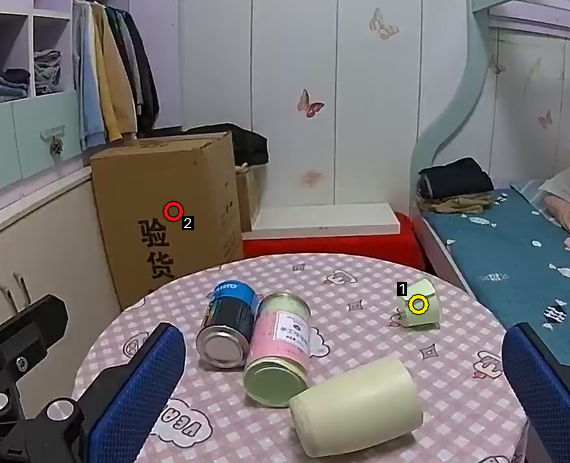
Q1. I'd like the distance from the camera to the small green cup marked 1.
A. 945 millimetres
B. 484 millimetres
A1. B.

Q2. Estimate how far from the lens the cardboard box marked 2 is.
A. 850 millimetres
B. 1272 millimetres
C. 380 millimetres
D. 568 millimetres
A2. B.

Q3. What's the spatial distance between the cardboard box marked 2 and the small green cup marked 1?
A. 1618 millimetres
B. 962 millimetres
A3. B.

